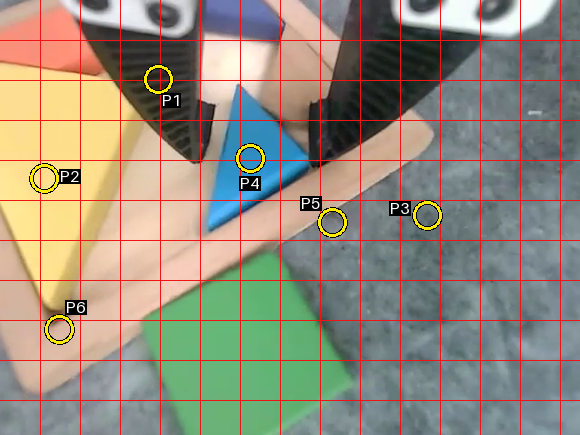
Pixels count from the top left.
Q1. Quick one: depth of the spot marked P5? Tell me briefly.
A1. Estimated at 117 mm.

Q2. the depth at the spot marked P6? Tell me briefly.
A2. About 98 mm from the camera.

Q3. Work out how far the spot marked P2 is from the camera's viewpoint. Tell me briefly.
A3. Looks like 112 mm.

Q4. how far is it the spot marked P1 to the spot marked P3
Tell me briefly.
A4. Estimated: 80 mm.

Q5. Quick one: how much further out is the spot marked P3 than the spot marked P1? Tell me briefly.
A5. Estimated 26 mm.

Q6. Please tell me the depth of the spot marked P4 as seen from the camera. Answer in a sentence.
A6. Its depth is about 116 mm.

